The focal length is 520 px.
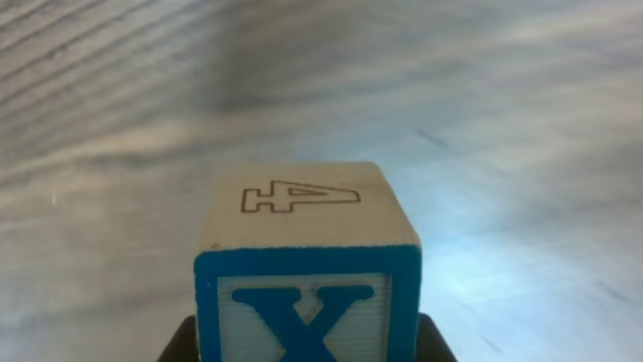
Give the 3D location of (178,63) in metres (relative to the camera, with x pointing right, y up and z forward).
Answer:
(-0.049, 0.040, 0.174)

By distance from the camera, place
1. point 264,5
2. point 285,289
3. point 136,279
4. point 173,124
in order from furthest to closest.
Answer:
1. point 136,279
2. point 173,124
3. point 264,5
4. point 285,289

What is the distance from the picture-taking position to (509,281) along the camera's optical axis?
0.693 ft

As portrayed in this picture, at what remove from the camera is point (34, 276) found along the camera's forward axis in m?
0.222

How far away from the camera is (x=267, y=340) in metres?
0.072

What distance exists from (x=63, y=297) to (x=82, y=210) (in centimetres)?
5.0

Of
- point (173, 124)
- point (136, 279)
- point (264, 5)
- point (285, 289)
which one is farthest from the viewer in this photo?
point (136, 279)

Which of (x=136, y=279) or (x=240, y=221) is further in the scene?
(x=136, y=279)

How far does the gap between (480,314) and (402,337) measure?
160mm

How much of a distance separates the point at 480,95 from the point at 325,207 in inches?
4.55

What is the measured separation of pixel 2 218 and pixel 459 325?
0.196m

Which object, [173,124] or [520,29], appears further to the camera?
[173,124]

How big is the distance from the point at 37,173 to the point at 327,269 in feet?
0.561

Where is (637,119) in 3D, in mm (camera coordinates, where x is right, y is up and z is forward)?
(105, 21, 177)

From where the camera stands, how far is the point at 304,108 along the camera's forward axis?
0.180 meters

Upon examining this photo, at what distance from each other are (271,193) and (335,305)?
2.1 centimetres

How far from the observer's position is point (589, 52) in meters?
0.167

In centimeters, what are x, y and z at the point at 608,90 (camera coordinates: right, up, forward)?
(9.4, 3.0, 17.3)

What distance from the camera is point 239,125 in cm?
18.4

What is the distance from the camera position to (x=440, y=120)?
0.592ft

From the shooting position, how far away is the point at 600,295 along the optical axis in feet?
0.697

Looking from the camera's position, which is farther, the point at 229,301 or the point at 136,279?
the point at 136,279

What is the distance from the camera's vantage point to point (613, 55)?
167mm
